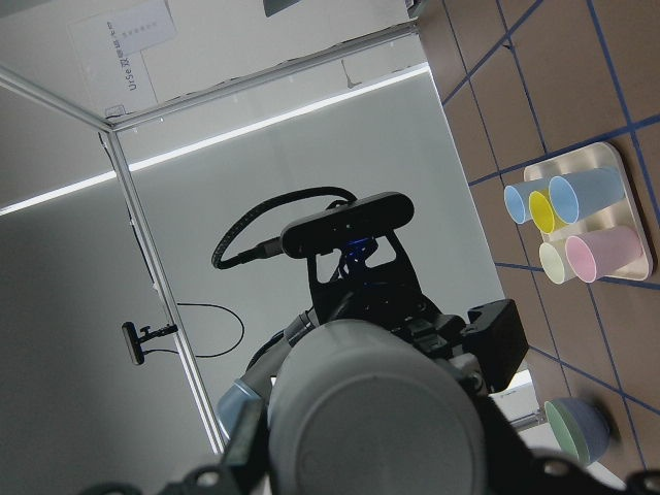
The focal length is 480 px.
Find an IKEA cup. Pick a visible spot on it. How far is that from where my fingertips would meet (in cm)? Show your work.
Where the fingertips would meet: pixel (368, 423), depth ≈ 16.0 cm
IKEA cup: pixel (581, 193), depth ≈ 71.0 cm
Ahead = object depth − fingertip depth = 71.0 − 16.0 = 55.0 cm
Right of the fingertips ≈ 35.5 cm
Down from the fingertips ≈ -13.6 cm
Total distance = √(ahead² + right² + down²) = √(55.0² + 35.5² + (-13.6)²) = 66.9 cm
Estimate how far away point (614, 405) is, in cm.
97.5
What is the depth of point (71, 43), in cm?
240.4
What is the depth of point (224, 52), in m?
2.409
